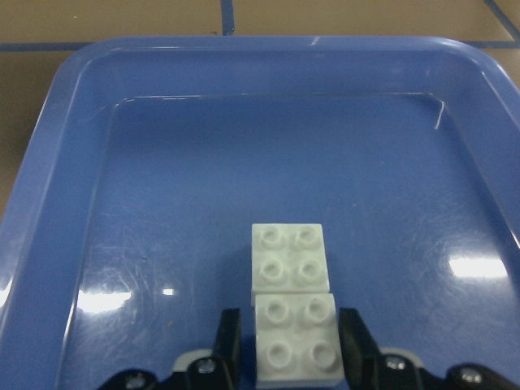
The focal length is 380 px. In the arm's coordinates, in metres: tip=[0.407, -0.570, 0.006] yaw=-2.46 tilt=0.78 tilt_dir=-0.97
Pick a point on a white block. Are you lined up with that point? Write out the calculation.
White block: at (298, 353)
Going straight down, the gripper lands at: (289, 331)
Offset right in the image ~ 0.001 m
Offset up in the image ~ -0.013 m
Image right, in the arm's axes = (cos(yaw), sin(yaw)) = (cos(-2.46), sin(-2.46)) = (-0.777, -0.630)
Image up, in the arm's axes = (-sin(yaw), cos(yaw)) = (0.630, -0.777)
Move = offset right * image right + offset up * image up = 0.001 * (-0.777, -0.630) + (-0.013) * (0.630, -0.777) = (-0.009, 0.009) m
Target = tip + move = (0.407, -0.570) + (-0.009, 0.009) = (0.398, -0.561) m
Length of the move = sqrt((-0.009)**2 + 0.009**2) = 0.013 m
Lined up (within 0.02 m)? 0.013 < 0.02, so yes
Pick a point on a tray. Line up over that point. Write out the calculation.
Tray: at (172, 142)
Going straight down, the gripper lands at: (289, 331)
Offset right in the image ~ -0.063 m
Offset up in the image ~ 0.110 m
Image right, in the arm's axes = (cos(yaw), sin(yaw)) = (cos(-2.46), sin(-2.46)) = (-0.777, -0.630)
Image up, in the arm's axes = (-sin(yaw), cos(yaw)) = (0.630, -0.777)
Move = offset right * image right + offset up * image up = -0.063 * (-0.777, -0.630) + 0.110 * (0.630, -0.777) = (0.118, -0.046) m
Target = tip + move = (0.407, -0.570) + (0.118, -0.046) = (0.525, -0.616) m
Length of the move = sqrt(0.118**2 + (-0.046)**2) = 0.127 m
Already lined up (within 0.02 m)? 0.127 >= 0.02, so no
